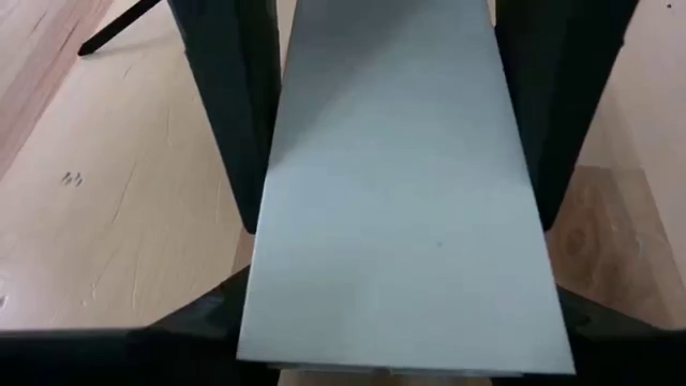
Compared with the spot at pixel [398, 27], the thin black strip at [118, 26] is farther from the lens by 0.061 meters.
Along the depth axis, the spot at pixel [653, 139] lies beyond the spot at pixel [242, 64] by 0.045 meters.
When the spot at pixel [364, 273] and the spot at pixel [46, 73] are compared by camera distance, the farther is the spot at pixel [46, 73].
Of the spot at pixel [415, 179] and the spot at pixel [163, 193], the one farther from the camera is the spot at pixel [163, 193].
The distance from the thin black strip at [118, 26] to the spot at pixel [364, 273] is 0.159 meters.
